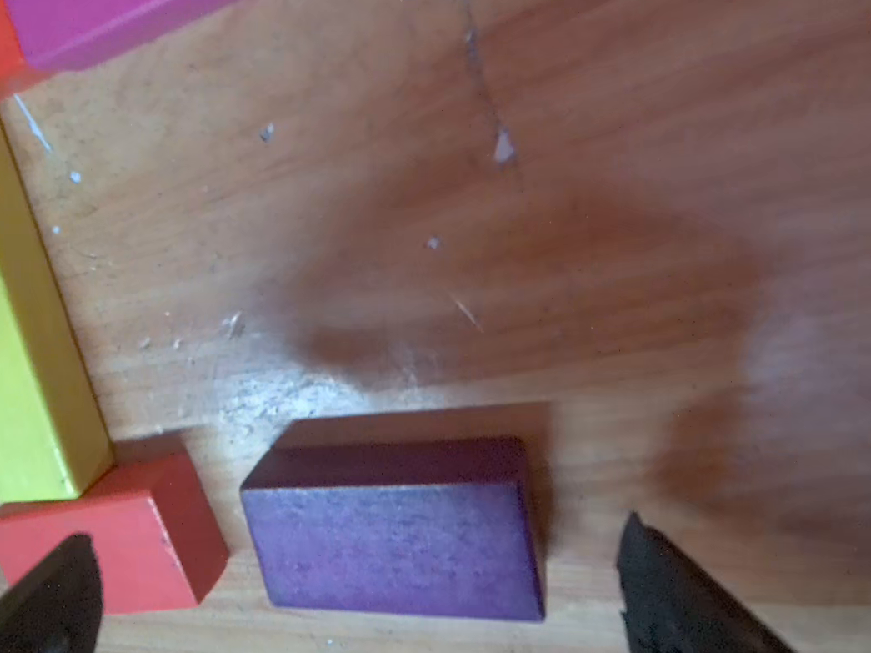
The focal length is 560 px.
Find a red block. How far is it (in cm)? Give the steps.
Pixel: (147, 519)
Endpoints: (89, 489), (131, 612)
Size in pixels = sqrt((131 - 89)^2 + (612 - 489)^2) = 130 px
Physical size: about 3.0 cm
Depth = focal length * physical size / size in pixels = 560 * 3.0 / 130 = 12.9 cm
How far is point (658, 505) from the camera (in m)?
0.108
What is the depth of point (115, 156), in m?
0.130
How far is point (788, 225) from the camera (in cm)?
9.1
